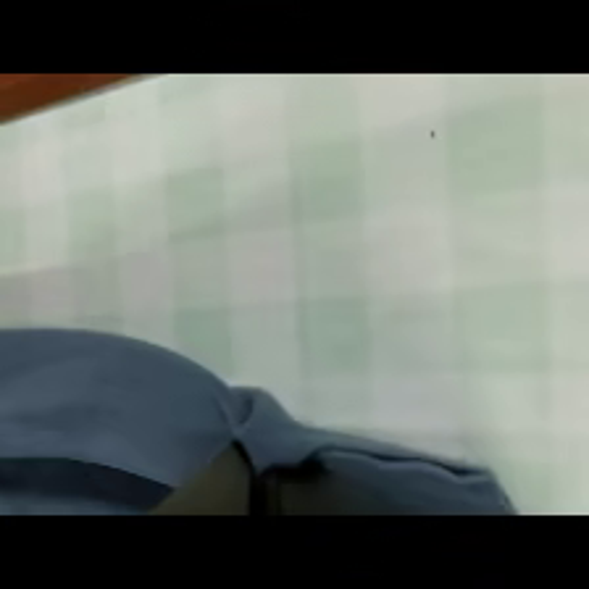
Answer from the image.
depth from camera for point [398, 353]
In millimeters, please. 285
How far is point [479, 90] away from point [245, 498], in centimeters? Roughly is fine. 21
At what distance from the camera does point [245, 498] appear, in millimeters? 154
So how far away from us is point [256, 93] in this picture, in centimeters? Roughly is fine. 32
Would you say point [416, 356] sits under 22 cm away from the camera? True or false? false
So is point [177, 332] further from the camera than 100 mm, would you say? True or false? true
